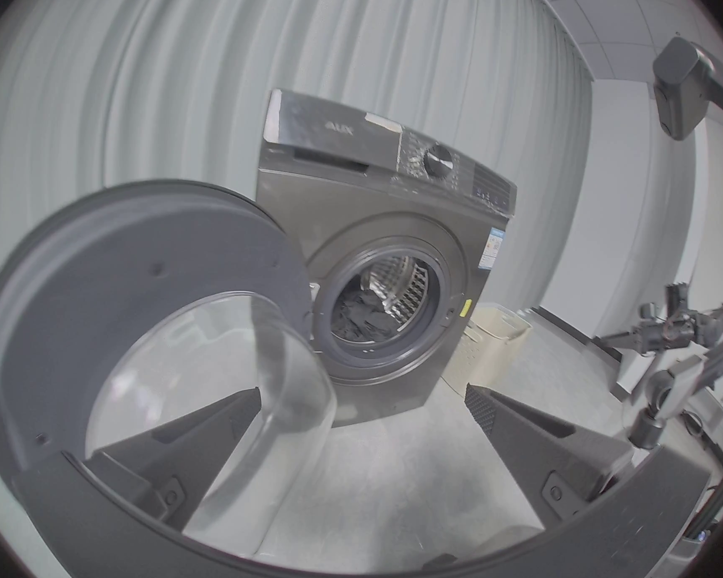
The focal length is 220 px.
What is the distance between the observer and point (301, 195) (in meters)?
0.314

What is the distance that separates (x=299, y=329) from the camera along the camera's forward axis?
0.337 m

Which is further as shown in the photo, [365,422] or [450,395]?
[450,395]

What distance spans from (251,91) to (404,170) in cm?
70.0

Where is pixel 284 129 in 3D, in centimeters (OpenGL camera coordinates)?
(-10.8, 22.4, -25.2)

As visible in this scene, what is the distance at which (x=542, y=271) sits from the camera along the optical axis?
178.4cm

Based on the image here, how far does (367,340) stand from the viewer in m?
0.622

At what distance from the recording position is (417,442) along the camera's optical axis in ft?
2.161

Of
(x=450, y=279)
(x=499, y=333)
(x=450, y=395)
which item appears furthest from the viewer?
(x=499, y=333)

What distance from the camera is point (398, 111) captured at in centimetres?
75.3

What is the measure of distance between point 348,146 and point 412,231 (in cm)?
20.3

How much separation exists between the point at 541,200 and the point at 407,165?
67.52 inches

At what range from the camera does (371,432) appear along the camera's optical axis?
2.203 feet

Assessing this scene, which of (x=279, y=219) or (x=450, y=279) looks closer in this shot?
(x=279, y=219)

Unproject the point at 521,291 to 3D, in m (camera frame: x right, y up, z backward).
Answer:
(1.508, -0.035, -1.779)

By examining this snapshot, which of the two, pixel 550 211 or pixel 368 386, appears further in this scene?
pixel 550 211

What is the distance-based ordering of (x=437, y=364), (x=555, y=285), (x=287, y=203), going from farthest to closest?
(x=555, y=285) > (x=437, y=364) > (x=287, y=203)

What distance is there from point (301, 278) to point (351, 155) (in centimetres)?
20.2

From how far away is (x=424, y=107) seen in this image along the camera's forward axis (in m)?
0.743

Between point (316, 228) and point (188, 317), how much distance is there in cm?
25.4

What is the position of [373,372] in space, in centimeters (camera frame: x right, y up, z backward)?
(3.4, -23.0, -57.9)

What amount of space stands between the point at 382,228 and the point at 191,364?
353mm

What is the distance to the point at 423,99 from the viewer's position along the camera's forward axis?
72.1 centimetres
